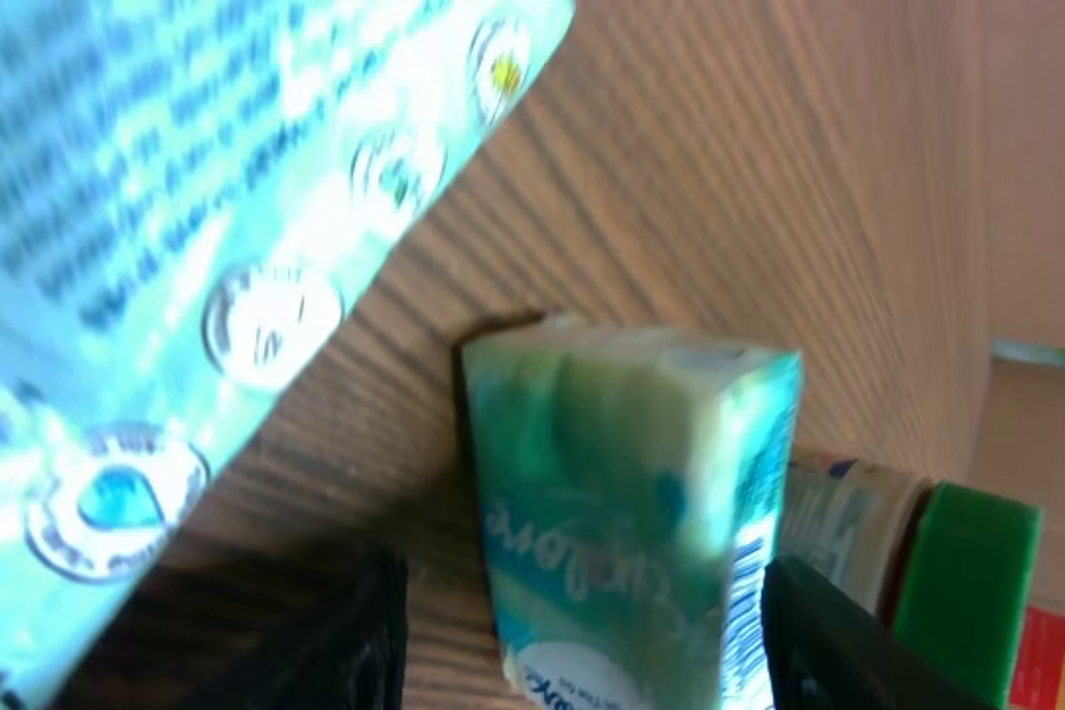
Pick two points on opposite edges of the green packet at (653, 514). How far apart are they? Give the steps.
Physical size ≈ 5.0 cm
Opposite edges: (484, 514), (780, 514)
Size in pixels = 780 - 484 = 296 px
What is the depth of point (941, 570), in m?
0.134
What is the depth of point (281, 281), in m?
0.060
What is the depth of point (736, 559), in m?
0.090
